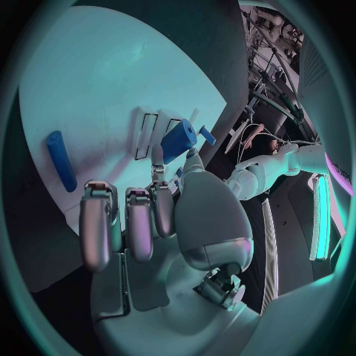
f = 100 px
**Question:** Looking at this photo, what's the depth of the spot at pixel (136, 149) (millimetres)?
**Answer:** about 118 mm

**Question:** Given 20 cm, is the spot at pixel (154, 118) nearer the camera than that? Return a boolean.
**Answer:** true

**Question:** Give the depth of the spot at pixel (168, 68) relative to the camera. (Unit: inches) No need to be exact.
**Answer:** about 3 in

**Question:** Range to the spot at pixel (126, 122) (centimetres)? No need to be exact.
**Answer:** about 9 cm

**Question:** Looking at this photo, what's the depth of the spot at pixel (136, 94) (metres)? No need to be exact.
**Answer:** about 0.08 m

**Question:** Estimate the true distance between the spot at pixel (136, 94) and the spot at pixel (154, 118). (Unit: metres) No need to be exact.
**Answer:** about 0.03 m

